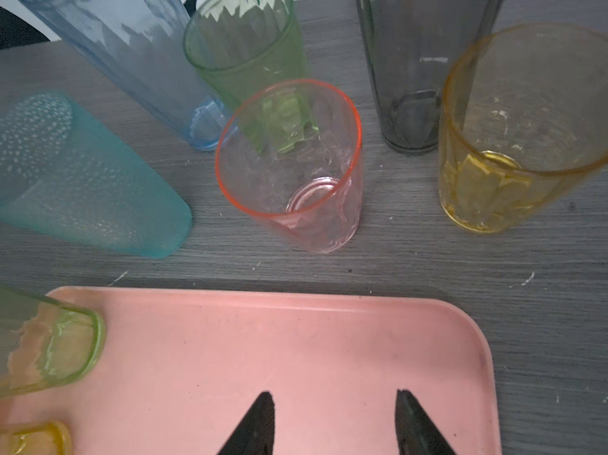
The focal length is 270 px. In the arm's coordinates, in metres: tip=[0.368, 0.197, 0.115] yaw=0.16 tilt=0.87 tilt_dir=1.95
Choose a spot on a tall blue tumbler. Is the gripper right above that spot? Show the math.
Tall blue tumbler: pixel (52, 175)
Where the gripper would land: (370, 383)
Offset right in the image ≈ -0.149 m
Offset up in the image ≈ 0.100 m
Image right, in the arm's axes = (cos(yaw), sin(yaw)) = (cos(0.16), sin(0.16)) = (0.987, 0.159)
Image up, in the arm's axes = (-sin(yaw), cos(yaw)) = (-0.159, 0.987)
Move = offset right × image right + offset up × image up = -0.149 × (0.987, 0.159) + 0.100 × (-0.159, 0.987) = (-0.163, 0.075) m
Goal = tip + move = (0.368, 0.197) + (-0.163, 0.075) = (0.205, 0.272) m
Length of the move = √((-0.163)² + 0.075²) = 0.179 m
Lined up (within 0.02 m)? 0.179 ≥ 0.02, so no
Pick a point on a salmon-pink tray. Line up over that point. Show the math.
Salmon-pink tray: pixel (199, 349)
Where the gripper would land: (370, 383)
Offset right in the image ≈ -0.132 m
Offset up in the image ≈ 0.022 m
Image right, in the arm's axes = (cos(yaw), sin(yaw)) = (cos(0.16), sin(0.16)) = (0.987, 0.159)
Image up, in the arm's axes = (-sin(yaw), cos(yaw)) = (-0.159, 0.987)
Move = offset right × image right + offset up × image up = -0.132 × (0.987, 0.159) + 0.022 × (-0.159, 0.987) = (-0.134, 0.001) m
Goal = tip + move = (0.368, 0.197) + (-0.134, 0.001) = (0.234, 0.198) m
Length of the move = √((-0.134)² + 0.001²) = 0.134 m
Lined up to begin with (within 0.02 m)? 0.134 ≥ 0.02, so no
